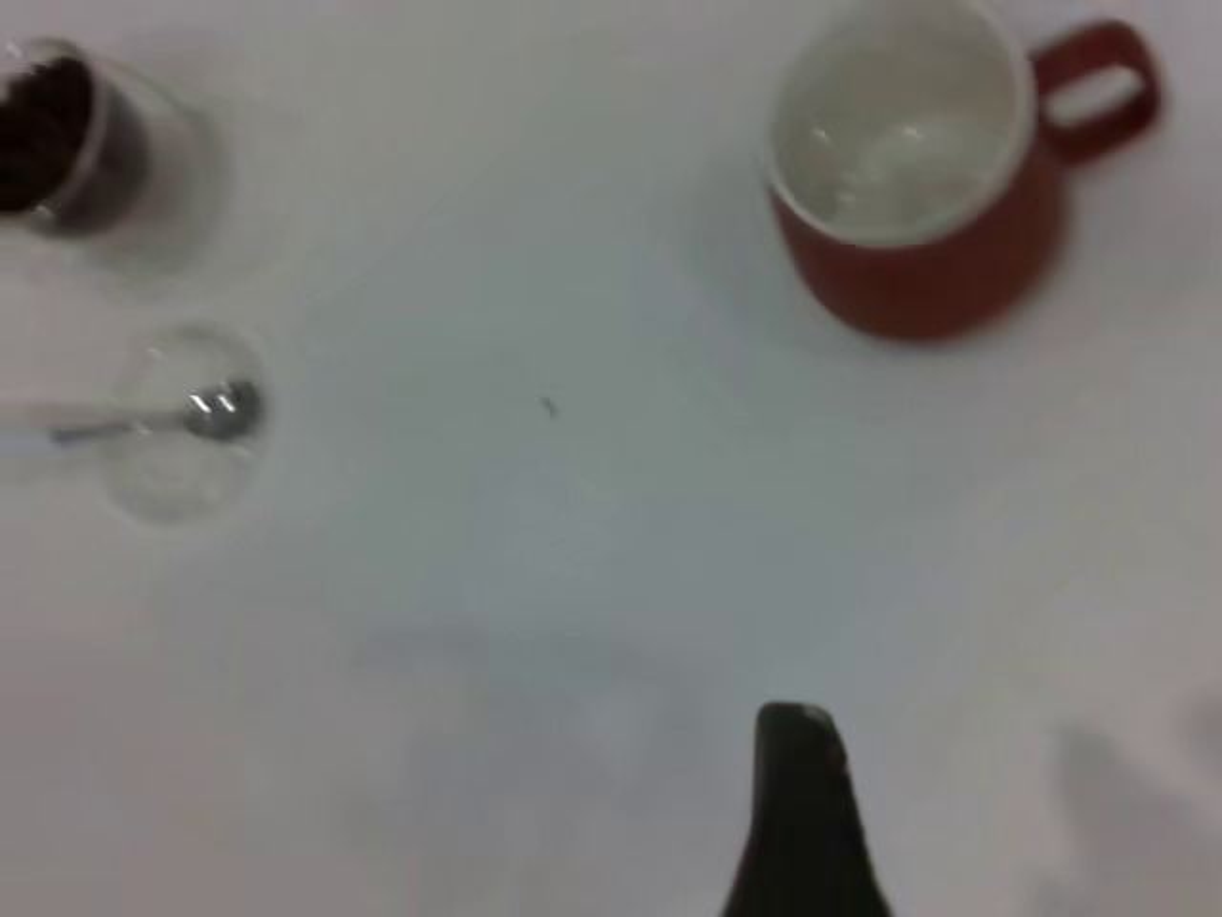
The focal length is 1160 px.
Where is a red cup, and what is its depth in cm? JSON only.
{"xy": [919, 153], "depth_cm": 41.2}
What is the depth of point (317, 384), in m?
0.506
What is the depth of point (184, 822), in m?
0.493
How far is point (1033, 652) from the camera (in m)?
0.383
